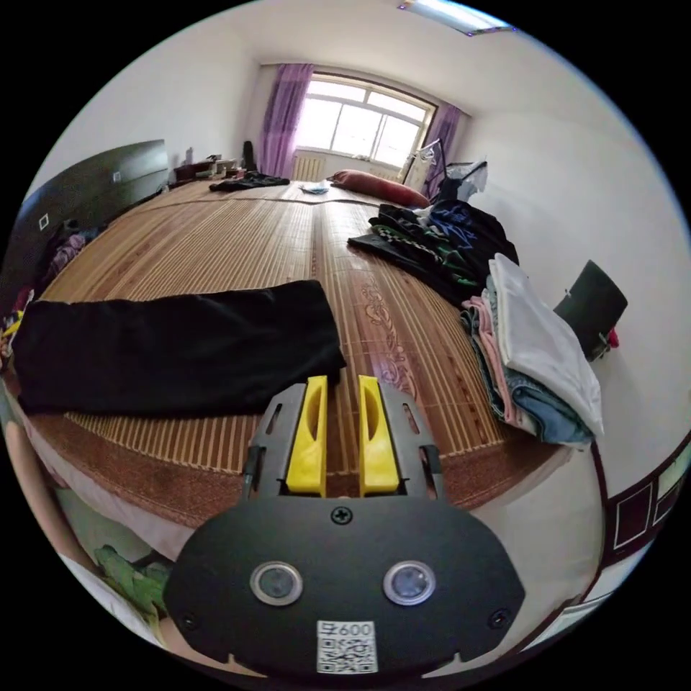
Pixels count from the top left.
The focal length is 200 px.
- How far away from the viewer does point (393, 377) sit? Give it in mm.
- 336 millimeters
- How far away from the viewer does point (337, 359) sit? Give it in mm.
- 341 millimeters
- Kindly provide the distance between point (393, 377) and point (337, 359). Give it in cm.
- 9.8 centimeters
